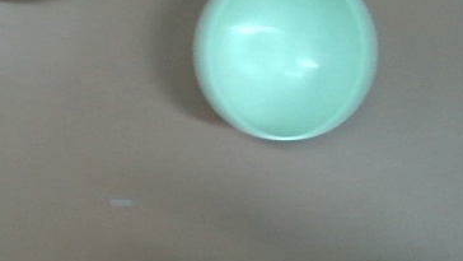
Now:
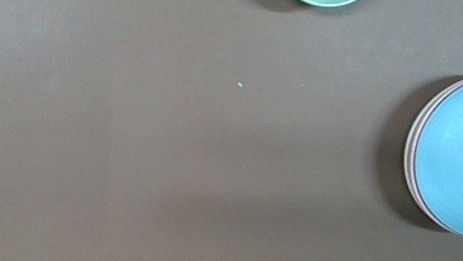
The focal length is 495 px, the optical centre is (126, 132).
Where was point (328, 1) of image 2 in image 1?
[266, 129]
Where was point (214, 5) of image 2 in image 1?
[114, 86]
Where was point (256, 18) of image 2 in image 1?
[167, 120]
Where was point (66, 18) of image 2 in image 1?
out of view
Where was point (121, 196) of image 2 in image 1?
out of view
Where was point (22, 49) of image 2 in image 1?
out of view
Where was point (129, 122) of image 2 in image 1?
out of view
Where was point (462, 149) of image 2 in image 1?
out of view
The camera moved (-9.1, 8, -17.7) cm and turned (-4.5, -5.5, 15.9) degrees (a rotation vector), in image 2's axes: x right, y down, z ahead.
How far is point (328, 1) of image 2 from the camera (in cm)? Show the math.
Match in image 1: (266, 129)
Lens distortion: small
Corrected for the turn = (266, 129) rotated by (4.5, 5.5, -15.9) degrees = (307, 43)
Disparity in y = 43 - 1 = 42 px
Pixels from centre = 43 - 132 = -89 px
Depth = (focal length * move down - pixels from centre * move ahead) / disparity = (495 * 8 - (-89) * (-17.7)) / 42 = (3960 - 1575.3) / 42 = 2384.7 / 42 = 56.8 cm
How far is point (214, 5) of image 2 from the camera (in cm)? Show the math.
Match in image 1: (114, 86)
Lens distortion: small
Corrected for the turn = (114, 86) rotated by (4.5, 5.5, -15.9) degrees = (143, 45)
Disparity in x = 143 - 214 = -71 px
Pixels from centre = 143 - 126 = 17 px
Depth = (focal length * move right - pixels from centre * move ahead) / disparity = (495 * (-9.1) - 17 * (-17.7)) / (-71) = (-4504.5 - (-300.9)) / (-71) = -4203.6 / (-71) = 59.2 cm
